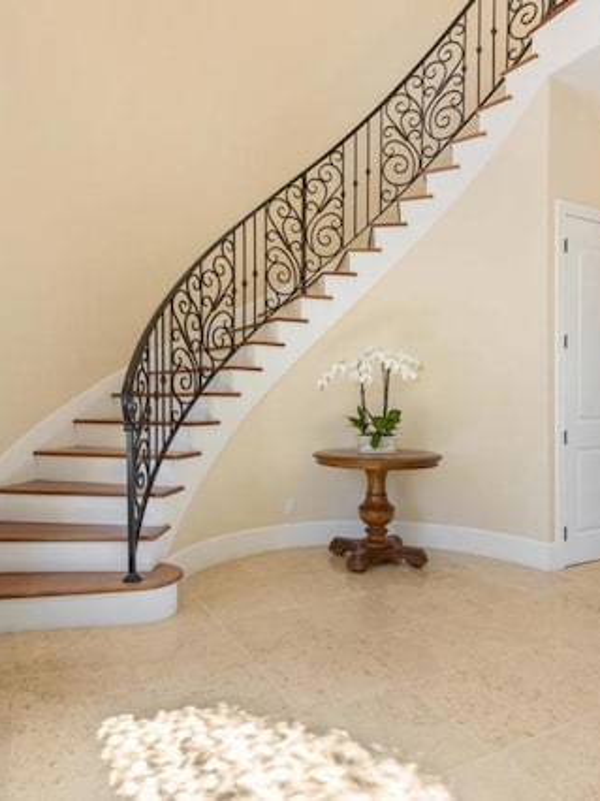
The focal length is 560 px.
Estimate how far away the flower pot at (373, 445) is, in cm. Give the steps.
Edges: (356, 444), (396, 444)
Real size ≈ 28.3 cm
Apparent size = 396 − 356 = 40 px
Distance = focal length × real size / apparent size = 560 × 28.3 / 40 = 396.2 cm
